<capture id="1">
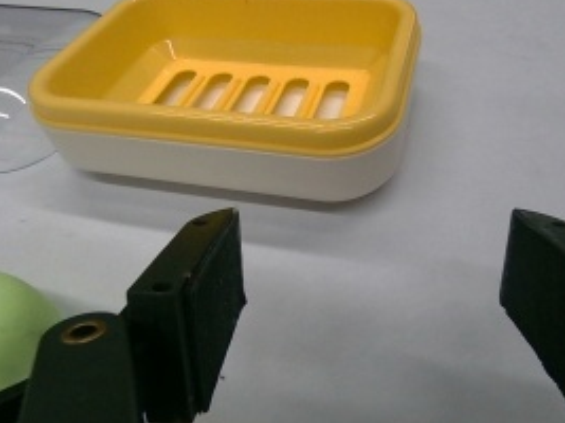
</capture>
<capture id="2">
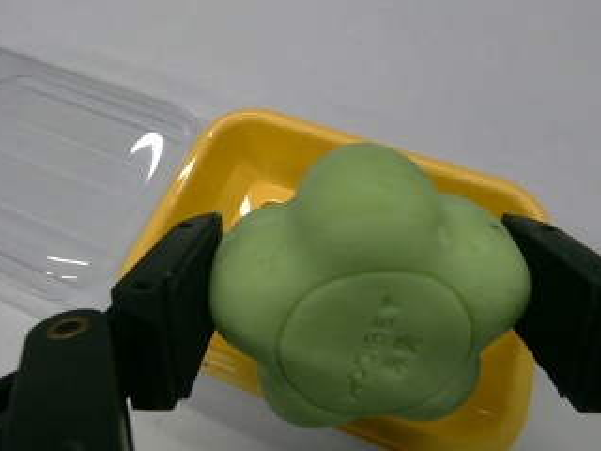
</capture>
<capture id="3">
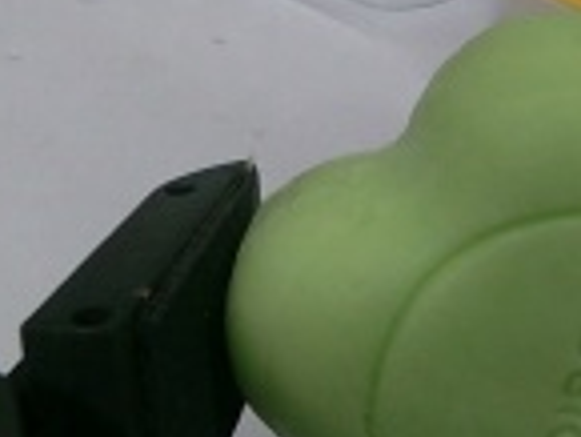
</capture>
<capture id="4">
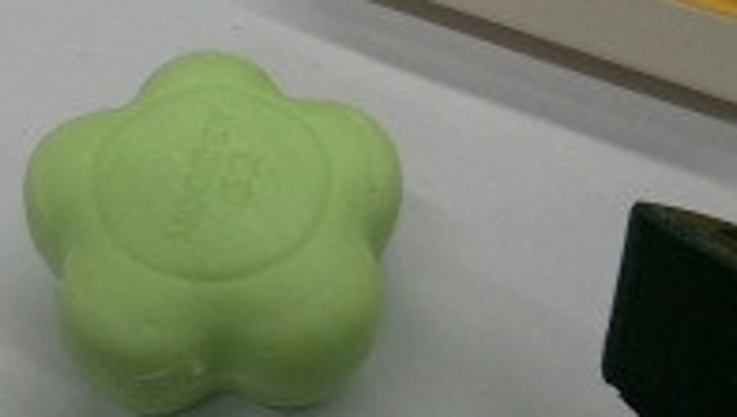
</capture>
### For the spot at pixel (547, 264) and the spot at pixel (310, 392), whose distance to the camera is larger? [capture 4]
spot at pixel (547, 264)

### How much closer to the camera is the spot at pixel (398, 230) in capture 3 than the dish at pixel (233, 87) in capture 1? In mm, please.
129

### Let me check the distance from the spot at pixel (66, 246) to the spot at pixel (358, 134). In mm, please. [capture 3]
65

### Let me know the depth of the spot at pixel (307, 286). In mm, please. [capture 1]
140

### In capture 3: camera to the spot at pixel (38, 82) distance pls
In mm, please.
215

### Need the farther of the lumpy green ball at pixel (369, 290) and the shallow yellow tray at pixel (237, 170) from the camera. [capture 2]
shallow yellow tray

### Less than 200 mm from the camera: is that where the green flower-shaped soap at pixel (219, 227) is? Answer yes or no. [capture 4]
yes

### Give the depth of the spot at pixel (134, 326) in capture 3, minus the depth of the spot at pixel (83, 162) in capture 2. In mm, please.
-124

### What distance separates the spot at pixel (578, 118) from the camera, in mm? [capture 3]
63

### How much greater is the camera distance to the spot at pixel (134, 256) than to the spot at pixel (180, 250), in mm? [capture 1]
72

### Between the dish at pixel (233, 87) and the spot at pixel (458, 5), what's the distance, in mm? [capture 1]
141

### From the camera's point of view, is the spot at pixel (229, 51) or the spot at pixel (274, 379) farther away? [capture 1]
spot at pixel (229, 51)

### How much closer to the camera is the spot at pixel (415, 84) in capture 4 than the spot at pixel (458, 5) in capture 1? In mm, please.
55

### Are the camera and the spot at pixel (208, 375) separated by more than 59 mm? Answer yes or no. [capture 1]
yes

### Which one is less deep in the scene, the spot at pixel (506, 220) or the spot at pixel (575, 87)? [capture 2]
spot at pixel (506, 220)

